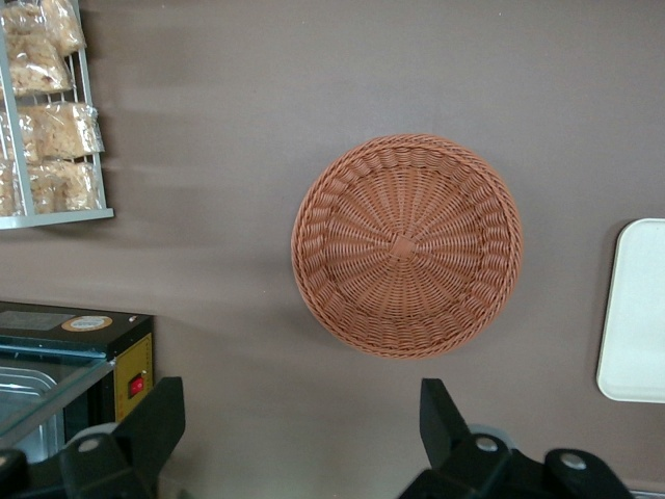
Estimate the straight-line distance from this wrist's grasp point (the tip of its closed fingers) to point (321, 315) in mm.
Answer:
377

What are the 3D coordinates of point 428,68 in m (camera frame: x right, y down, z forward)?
(0.123, -0.247, 0.530)

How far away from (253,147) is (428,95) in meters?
0.249

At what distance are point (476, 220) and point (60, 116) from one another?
571 millimetres

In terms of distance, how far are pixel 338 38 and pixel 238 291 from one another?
14.87 inches

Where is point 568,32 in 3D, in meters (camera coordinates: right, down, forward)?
(0.299, -0.284, 0.512)

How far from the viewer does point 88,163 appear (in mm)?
548

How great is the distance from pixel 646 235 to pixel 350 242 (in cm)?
40.4

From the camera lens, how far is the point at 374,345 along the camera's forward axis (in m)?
0.546

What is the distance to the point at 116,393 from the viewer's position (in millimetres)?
523

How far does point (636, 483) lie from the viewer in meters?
0.611

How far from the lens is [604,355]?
577 mm

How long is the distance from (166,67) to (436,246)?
447 mm

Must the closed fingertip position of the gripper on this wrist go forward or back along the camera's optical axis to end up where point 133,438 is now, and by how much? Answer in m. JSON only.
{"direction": "back", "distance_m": 0.052}

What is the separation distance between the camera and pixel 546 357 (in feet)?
1.928

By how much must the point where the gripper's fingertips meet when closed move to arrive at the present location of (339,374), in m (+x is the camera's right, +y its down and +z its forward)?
(0.018, 0.130, 0.450)

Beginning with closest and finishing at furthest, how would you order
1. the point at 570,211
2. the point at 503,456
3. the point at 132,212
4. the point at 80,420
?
the point at 503,456 → the point at 80,420 → the point at 570,211 → the point at 132,212

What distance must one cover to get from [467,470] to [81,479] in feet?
0.289

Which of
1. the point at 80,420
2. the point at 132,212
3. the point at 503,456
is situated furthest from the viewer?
the point at 132,212

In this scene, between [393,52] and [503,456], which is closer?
[503,456]

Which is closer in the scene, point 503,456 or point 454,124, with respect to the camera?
point 503,456

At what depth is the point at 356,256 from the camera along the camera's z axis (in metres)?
0.568

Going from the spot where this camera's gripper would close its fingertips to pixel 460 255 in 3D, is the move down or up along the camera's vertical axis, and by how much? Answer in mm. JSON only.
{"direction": "up", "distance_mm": 52}

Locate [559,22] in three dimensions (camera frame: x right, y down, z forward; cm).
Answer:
(28.6, -29.7, 51.1)

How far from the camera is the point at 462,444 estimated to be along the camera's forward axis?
105mm

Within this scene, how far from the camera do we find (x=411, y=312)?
22.65 inches

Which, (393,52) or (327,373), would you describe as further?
(327,373)
